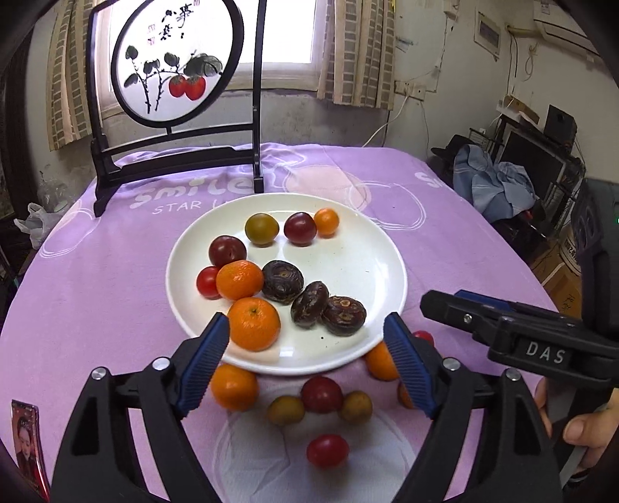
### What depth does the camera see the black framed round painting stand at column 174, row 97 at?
30.5 cm

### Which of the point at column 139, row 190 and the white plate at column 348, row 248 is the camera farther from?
the point at column 139, row 190

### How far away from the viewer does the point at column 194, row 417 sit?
14.6 cm

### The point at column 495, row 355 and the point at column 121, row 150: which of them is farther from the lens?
the point at column 121, row 150

